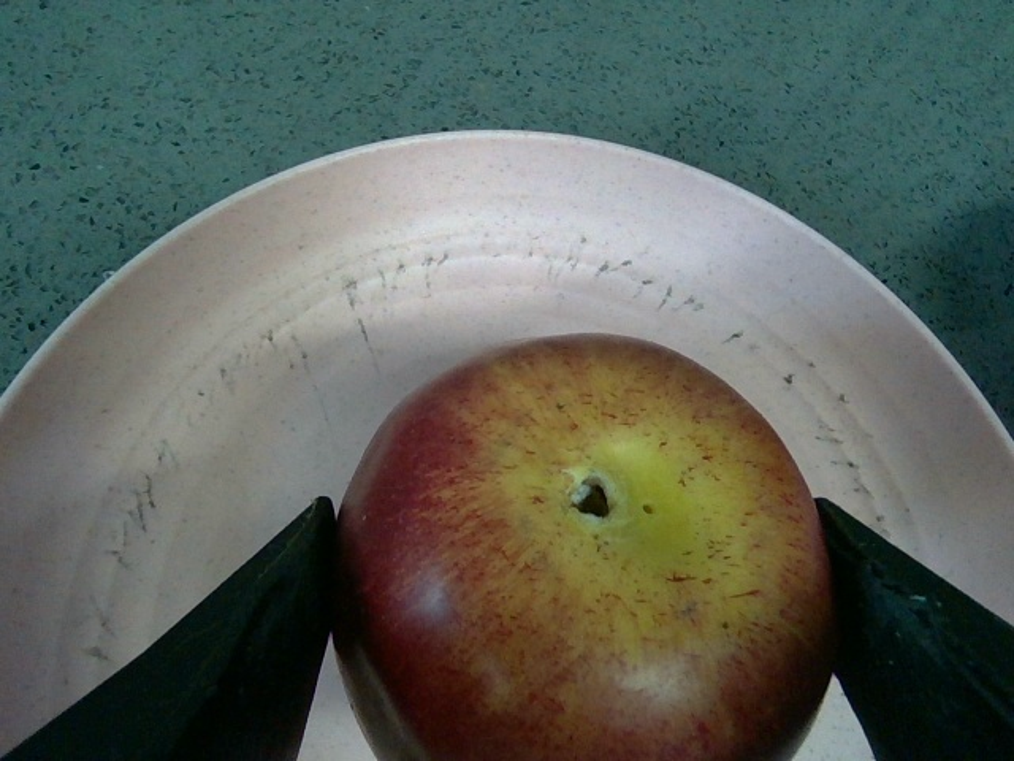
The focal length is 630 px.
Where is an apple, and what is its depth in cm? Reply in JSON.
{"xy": [587, 571], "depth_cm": 7.4}
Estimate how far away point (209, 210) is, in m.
0.14
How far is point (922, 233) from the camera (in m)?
0.20
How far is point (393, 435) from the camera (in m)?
0.09
